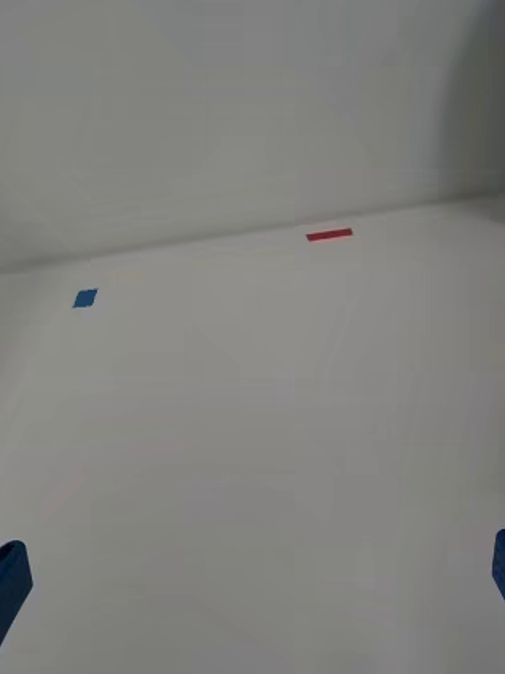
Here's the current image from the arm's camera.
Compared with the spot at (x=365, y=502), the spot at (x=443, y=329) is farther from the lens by 5.5 inches.
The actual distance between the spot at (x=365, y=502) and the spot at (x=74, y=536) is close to 6.0 inches.
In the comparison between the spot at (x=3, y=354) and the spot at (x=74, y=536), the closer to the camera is the spot at (x=74, y=536).
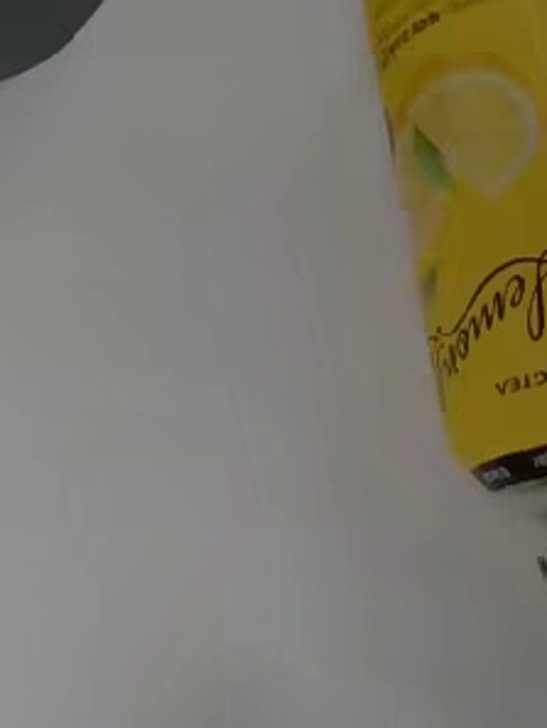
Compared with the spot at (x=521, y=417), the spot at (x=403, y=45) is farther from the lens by 1.2 inches.
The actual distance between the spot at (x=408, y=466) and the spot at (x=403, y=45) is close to 4.5 inches.
